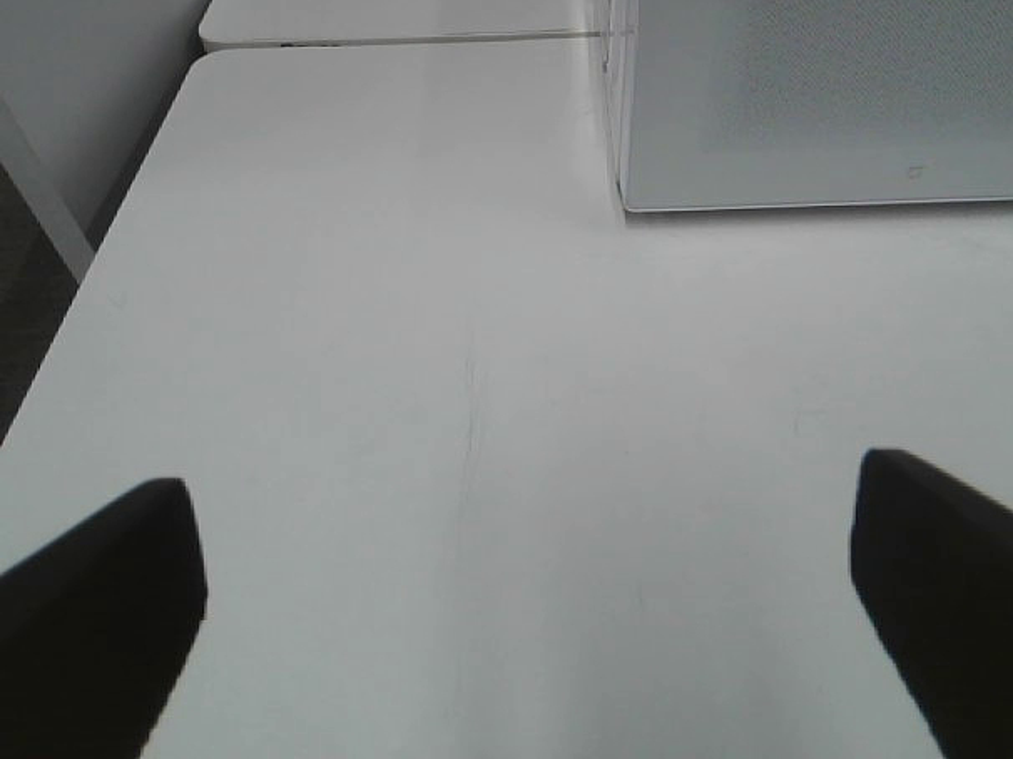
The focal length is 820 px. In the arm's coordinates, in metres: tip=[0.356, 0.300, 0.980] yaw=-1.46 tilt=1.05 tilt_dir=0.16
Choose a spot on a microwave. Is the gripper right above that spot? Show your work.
Microwave: pixel (834, 84)
Where the gripper would land: below the picture
Error right in the picture ~ 0.158 m
Error up in the picture ~ 0.339 m
Picture right, in the arm's axes = (cos(yaw), sin(yaw)) = (cos(-1.46), sin(-1.46)) = (0.111, -0.994)
Picture up, in the arm's axes = (-sin(yaw), cos(yaw)) = (0.994, 0.111)
Move = error right * picture right + error up * picture up = 0.158 * (0.111, -0.994) + 0.339 * (0.994, 0.111) = (0.355, -0.119) m
New position = tip + move = (0.356, 0.300) + (0.355, -0.119) = (0.711, 0.181) m
Length of the move = sqrt(0.355**2 + (-0.119)**2) = 0.374 m
Lined up (within 0.02 m)? 0.374 >= 0.02, so no
